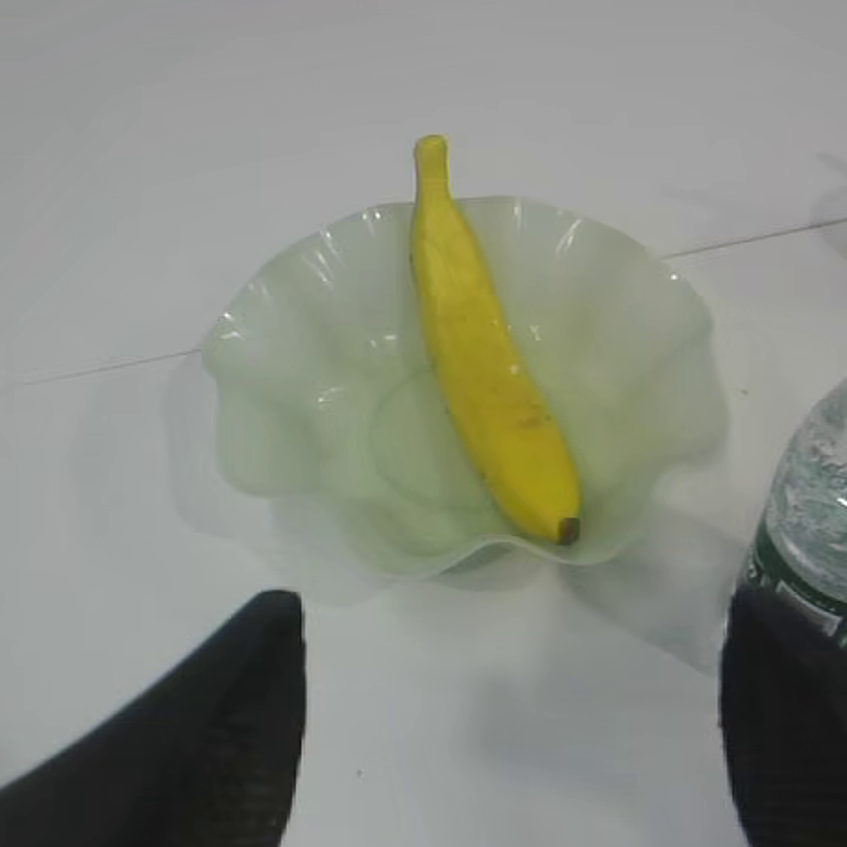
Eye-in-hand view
From the fingertips, how far forward (along the gripper axis) is the plate near x=278, y=370? Give it in centimeters. Number only.
28.1
How much left-right adjustment before the fingers are lined up with the plate near x=278, y=370? Give it in centimeters.
10.1 left
